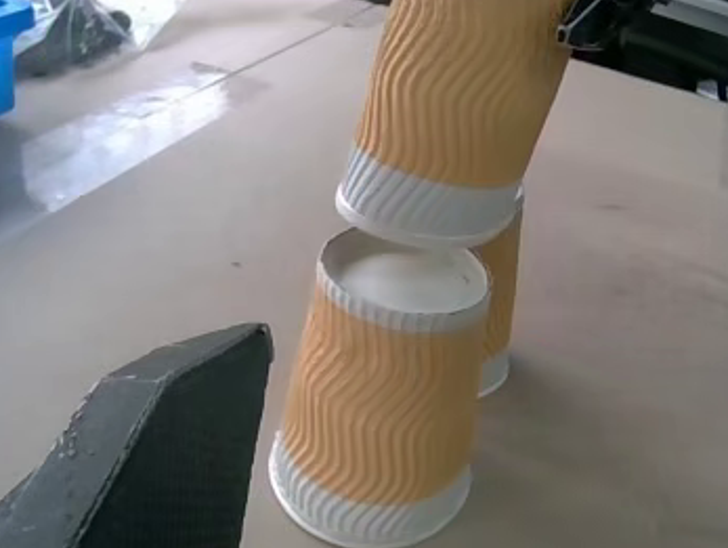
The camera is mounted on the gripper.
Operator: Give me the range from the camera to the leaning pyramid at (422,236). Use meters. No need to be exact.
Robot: 0.24 meters.
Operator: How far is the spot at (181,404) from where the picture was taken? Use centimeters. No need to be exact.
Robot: 8 centimeters.
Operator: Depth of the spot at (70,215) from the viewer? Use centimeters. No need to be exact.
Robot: 42 centimeters.
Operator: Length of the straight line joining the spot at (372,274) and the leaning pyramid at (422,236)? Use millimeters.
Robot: 21 millimeters.
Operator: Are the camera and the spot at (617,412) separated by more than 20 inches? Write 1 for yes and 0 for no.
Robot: 0
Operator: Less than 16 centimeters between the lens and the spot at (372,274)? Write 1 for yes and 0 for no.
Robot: 0
